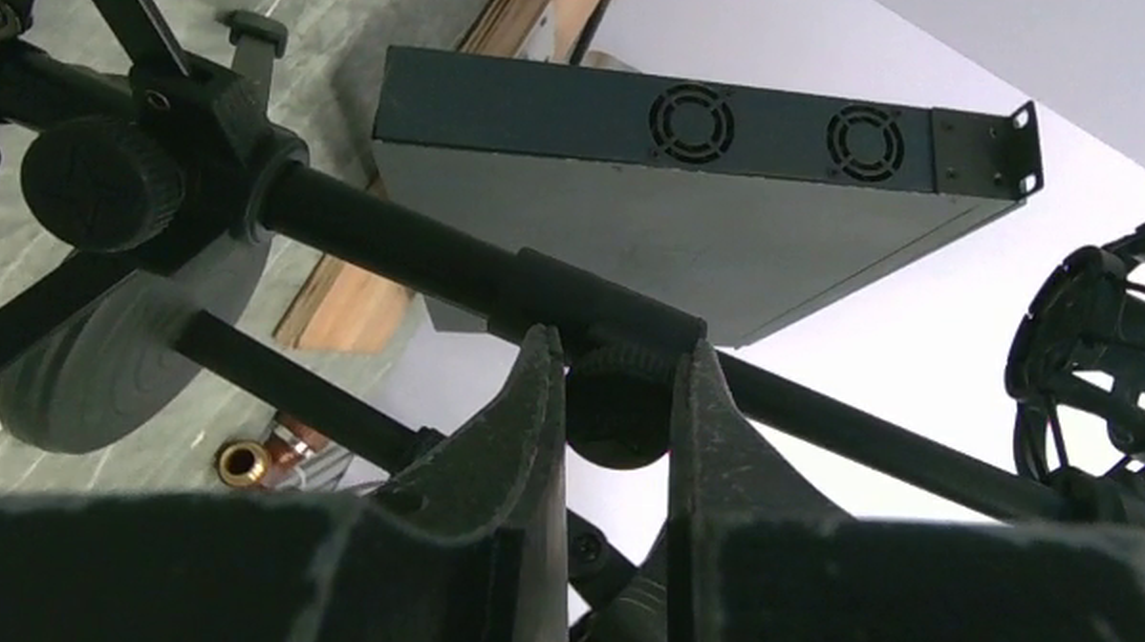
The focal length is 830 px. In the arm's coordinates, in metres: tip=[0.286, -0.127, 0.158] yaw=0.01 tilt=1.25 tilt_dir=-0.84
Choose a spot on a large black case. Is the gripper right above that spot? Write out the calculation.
Large black case: pixel (736, 197)
Where the gripper would land: (12, 23)
Offset right in the image ≈ 0.032 m
Offset up in the image ≈ -0.232 m
Image right, in the arm's axes = (cos(yaw), sin(yaw)) = (cos(0.01), sin(0.01)) = (1.000, 0.010)
Image up, in the arm's axes = (-sin(yaw), cos(yaw)) = (-0.010, 1.000)
Move = offset right × image right + offset up × image up = 0.032 × (1.000, 0.010) + (-0.232) × (-0.010, 1.000) = (0.034, -0.232) m
New position = tip + move = (0.286, -0.127) + (0.034, -0.232) = (0.320, -0.359) m
Distance to move = √(0.034² + (-0.232)²) = 0.234 m
Lined up (within 0.02 m)? 0.234 ≥ 0.02, so no
